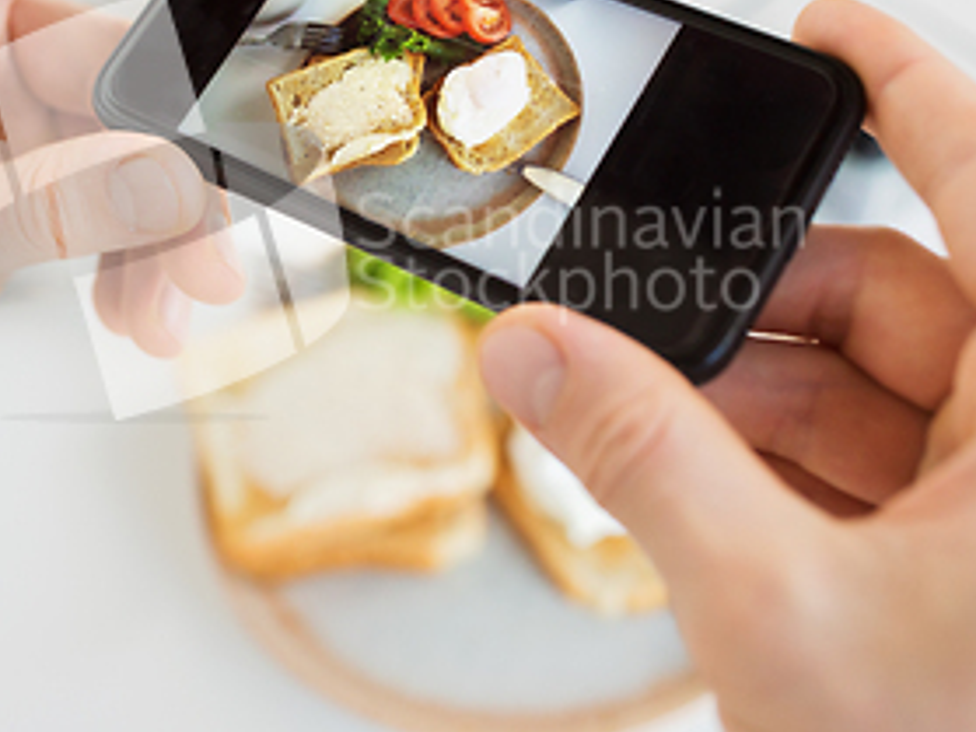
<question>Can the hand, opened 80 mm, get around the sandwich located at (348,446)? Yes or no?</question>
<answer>No.</answer>
